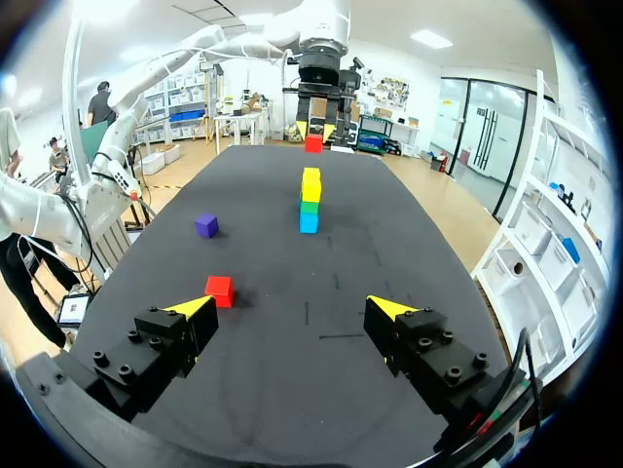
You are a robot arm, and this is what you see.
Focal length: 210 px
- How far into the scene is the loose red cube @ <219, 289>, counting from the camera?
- 23.3 centimetres
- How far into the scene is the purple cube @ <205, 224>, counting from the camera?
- 33.2 centimetres
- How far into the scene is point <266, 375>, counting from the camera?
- 17.8 centimetres
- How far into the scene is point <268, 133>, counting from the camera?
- 392.6 centimetres
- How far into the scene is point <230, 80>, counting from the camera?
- 331.3 centimetres
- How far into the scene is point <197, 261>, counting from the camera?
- 30.2 centimetres
